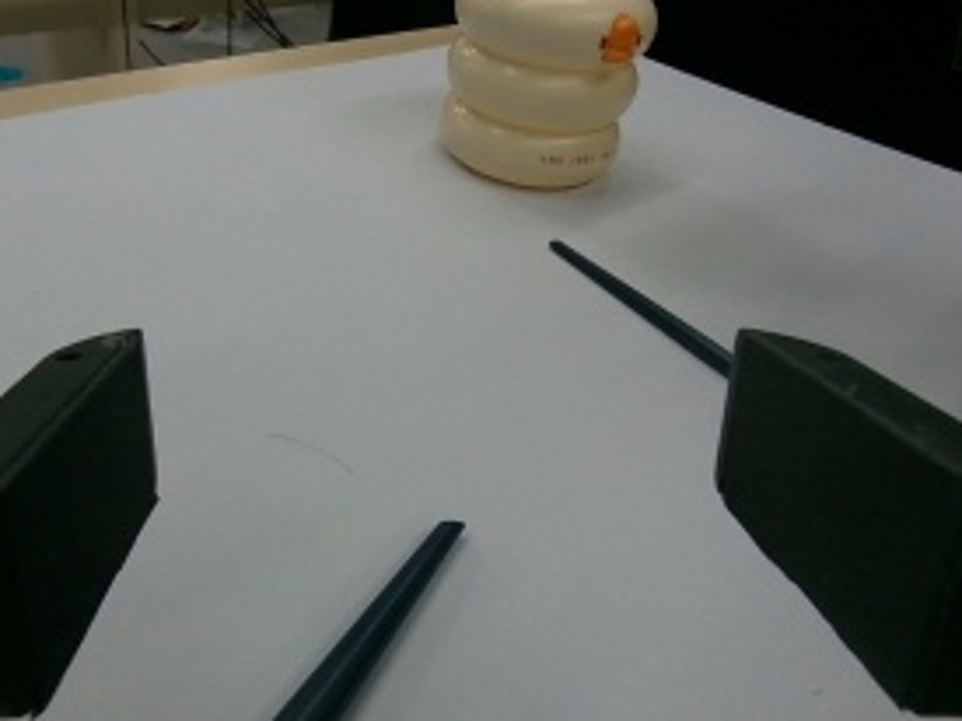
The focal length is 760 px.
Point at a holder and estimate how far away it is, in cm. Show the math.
Location: (543, 71)
Edges: (451, 64), (635, 87)
Apparent span = sqrt((635 - 451)^2 + (87 - 64)^2) = 185 px
Actual span ≈ 9.3 cm
Distance = focal length * actual span / apparent span = 760 * 9.3 / 185 = 38.2 cm
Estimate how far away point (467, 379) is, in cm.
27.6
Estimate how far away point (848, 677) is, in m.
0.20
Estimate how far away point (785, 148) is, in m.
0.49
